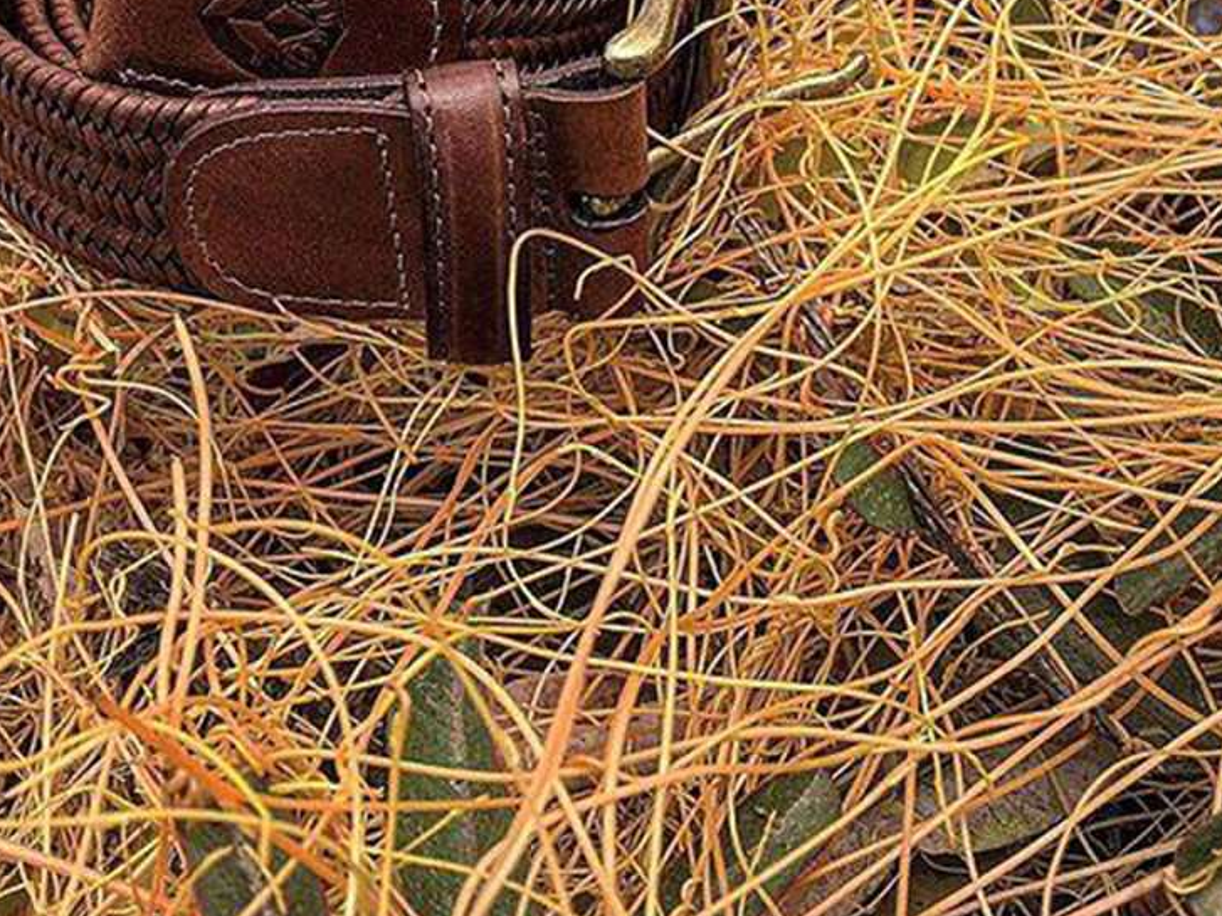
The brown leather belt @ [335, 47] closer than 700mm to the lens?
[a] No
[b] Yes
b
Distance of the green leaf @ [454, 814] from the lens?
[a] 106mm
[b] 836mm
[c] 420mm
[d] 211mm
c
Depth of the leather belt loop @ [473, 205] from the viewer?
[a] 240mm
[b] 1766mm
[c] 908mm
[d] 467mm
d
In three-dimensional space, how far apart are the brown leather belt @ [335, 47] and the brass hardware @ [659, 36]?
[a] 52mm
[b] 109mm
a
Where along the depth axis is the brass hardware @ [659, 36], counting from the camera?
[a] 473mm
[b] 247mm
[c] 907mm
a
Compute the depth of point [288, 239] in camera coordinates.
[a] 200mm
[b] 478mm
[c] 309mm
b
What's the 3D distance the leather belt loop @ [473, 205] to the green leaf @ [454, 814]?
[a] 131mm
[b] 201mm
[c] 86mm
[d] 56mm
c
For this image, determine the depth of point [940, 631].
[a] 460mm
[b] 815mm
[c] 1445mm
a
